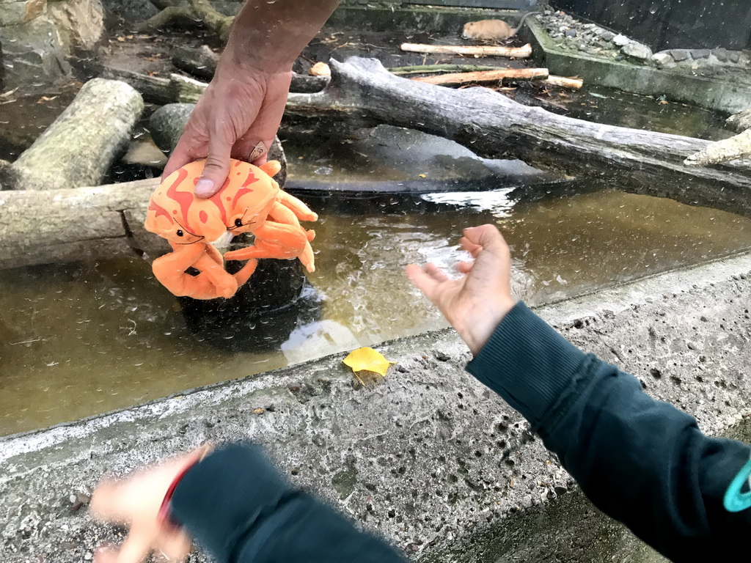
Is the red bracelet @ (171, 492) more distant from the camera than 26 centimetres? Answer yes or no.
yes
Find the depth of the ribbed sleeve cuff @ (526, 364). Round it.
approx. 42 centimetres
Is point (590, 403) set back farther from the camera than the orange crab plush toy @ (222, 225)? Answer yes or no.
no
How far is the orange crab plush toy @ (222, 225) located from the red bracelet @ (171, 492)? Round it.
approx. 25 centimetres
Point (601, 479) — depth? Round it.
approx. 41 centimetres
